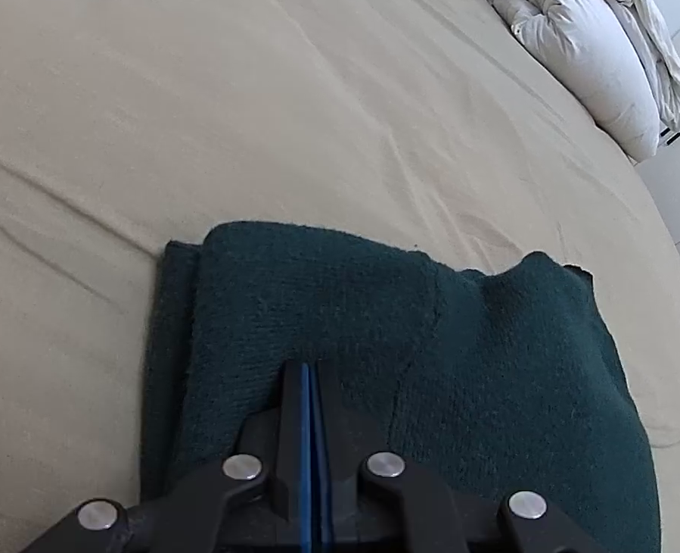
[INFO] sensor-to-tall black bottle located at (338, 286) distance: tall black bottle not found
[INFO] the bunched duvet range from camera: 91.6 cm
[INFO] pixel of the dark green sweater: (369, 336)
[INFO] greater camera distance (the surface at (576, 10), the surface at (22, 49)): the surface at (576, 10)
